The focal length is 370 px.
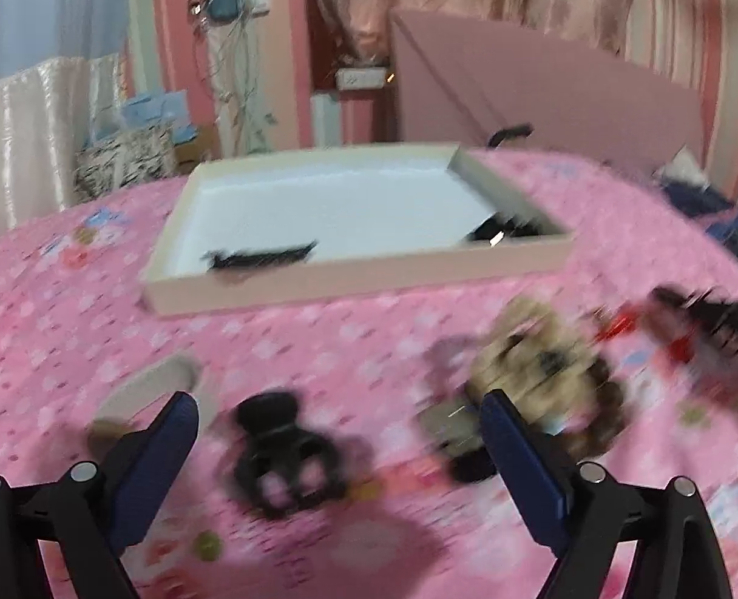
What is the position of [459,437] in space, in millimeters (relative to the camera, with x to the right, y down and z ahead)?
(41, 62, 158)

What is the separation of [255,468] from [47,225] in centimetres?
44.2

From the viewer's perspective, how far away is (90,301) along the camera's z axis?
0.754ft

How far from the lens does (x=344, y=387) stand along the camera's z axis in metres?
0.188

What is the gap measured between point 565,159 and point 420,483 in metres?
0.547

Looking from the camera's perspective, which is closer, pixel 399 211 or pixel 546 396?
pixel 546 396

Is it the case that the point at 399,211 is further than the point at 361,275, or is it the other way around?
the point at 399,211

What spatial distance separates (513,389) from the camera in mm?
159

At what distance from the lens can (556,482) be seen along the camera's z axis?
0.222 feet

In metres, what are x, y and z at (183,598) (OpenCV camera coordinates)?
(-0.067, 0.116, 0.096)

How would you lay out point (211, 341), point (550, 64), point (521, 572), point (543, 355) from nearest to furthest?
point (521, 572) < point (543, 355) < point (211, 341) < point (550, 64)

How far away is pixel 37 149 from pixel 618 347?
0.720 metres

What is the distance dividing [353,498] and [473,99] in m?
1.109

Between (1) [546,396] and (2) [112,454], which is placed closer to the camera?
(2) [112,454]

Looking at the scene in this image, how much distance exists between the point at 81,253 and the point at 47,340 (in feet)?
0.389

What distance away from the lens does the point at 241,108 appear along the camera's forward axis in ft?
2.945

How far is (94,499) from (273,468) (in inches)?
3.29

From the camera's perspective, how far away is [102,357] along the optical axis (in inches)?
7.48

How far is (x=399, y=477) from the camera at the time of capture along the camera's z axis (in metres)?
0.149

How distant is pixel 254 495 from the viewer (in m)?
0.128

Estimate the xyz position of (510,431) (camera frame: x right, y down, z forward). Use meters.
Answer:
(0.038, 0.035, 0.090)

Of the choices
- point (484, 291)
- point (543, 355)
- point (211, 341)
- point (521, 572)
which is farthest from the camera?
point (484, 291)

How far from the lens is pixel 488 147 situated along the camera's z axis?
3.429ft
